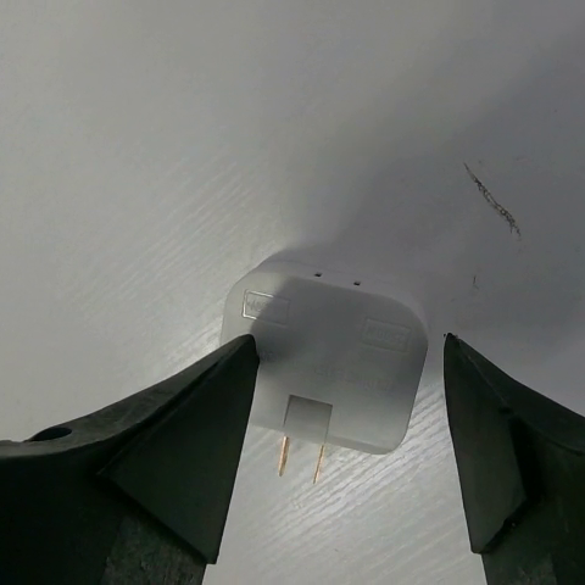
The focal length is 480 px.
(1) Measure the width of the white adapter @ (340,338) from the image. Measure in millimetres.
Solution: 62 millimetres
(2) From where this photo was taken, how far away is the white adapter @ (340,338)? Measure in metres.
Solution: 0.15 metres
